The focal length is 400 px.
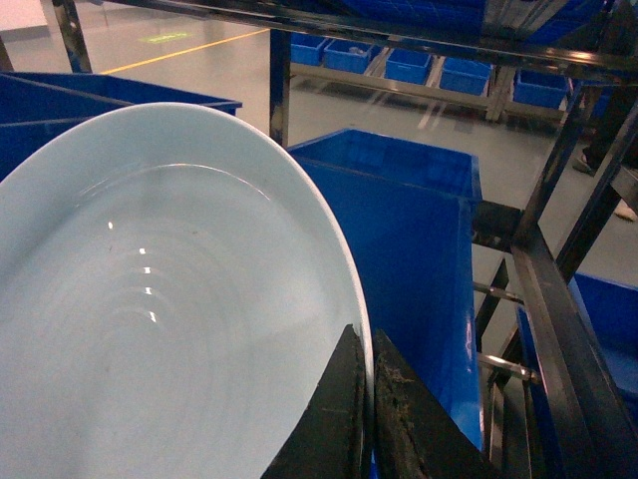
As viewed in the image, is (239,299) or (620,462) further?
(620,462)

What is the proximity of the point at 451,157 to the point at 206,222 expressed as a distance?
3.046 feet

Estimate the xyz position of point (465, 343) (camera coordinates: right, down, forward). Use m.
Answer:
(0.092, 0.061, 0.258)

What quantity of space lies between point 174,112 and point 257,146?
3.4 centimetres

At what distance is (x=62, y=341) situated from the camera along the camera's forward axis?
140mm

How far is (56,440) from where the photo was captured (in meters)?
0.127

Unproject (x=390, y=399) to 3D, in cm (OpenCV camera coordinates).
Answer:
(1.3, 2.8, 7.5)

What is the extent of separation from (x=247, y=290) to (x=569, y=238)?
3.097ft

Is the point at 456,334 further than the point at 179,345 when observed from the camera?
Yes

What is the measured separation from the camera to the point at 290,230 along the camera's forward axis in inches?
4.72

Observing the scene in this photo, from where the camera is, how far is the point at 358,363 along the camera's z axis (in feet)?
0.269

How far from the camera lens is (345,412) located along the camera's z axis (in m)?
0.070

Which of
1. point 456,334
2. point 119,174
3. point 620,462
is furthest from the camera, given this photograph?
point 620,462

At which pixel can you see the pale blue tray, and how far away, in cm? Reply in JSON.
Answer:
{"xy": [170, 300], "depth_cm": 13.6}

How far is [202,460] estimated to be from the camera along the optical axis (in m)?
0.113

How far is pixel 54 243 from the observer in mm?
148

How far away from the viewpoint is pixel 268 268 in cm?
12.4

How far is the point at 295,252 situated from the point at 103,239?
0.256 feet
